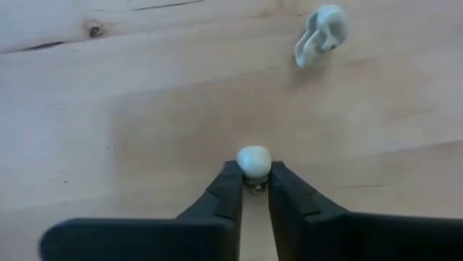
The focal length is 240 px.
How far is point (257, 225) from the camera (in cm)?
11.4
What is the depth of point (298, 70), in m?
0.098
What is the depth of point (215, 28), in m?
0.092
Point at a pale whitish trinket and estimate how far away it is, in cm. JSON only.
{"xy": [325, 33], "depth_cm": 8.9}
